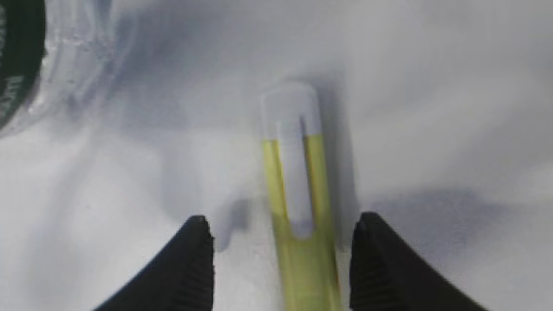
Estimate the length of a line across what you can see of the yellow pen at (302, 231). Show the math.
Real size ≈ 1.5 cm
Edge pixels: (274, 235), (332, 228)
Size in pixels = sqrt((332 - 274)^2 + (235 - 228)^2) = 58 px
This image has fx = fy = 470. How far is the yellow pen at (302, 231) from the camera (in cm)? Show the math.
Distance from the camera = focal length * real size / size in pixels = 470 * 1.5 / 58 = 12.2 cm
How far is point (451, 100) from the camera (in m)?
0.119
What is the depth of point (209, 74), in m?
0.123
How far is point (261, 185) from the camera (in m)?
0.127
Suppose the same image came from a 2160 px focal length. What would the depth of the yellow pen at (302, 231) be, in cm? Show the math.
Distance from the camera = focal length * real size / size in pixels = 2160 * 1.5 / 58 = 55.9 cm
